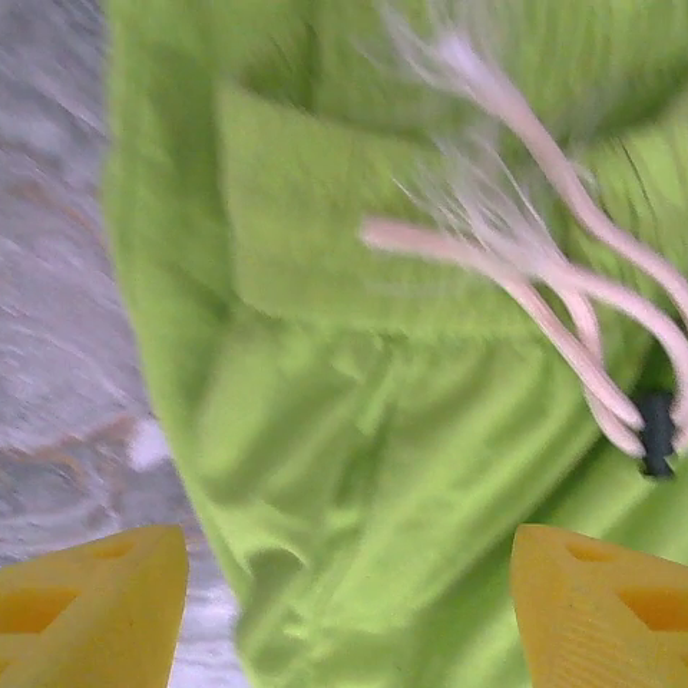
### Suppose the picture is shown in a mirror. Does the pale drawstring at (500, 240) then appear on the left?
yes

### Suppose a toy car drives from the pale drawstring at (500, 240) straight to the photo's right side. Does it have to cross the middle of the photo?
no

